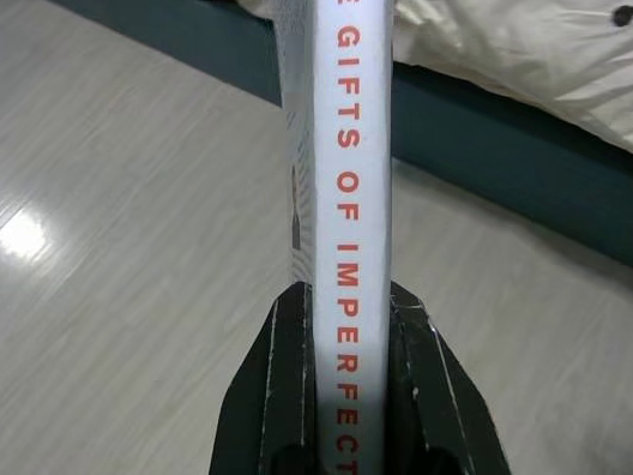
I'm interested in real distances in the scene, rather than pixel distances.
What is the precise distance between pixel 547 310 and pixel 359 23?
761 mm

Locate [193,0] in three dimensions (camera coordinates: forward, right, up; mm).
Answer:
(789, -197, 379)

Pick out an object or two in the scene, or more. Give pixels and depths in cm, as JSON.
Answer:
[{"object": "white book", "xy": [343, 198], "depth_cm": 7.4}]

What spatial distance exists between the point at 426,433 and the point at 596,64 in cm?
49.4

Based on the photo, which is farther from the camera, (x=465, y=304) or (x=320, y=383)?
(x=465, y=304)

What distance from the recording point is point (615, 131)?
0.480 m

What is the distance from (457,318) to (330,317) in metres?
0.716

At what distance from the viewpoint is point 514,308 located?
748 mm

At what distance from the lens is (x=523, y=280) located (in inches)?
30.25

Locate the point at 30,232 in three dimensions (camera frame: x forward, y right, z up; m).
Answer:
(0.908, -0.534, 0.010)

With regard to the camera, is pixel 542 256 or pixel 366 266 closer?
pixel 366 266

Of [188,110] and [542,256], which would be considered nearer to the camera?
[542,256]

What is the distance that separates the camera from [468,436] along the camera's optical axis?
2.49 inches

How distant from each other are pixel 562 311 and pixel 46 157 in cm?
98.3

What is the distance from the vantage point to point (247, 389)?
0.226 ft

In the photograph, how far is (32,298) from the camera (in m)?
0.847

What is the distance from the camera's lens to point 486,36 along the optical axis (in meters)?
0.475

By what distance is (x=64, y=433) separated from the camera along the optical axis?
0.736 meters
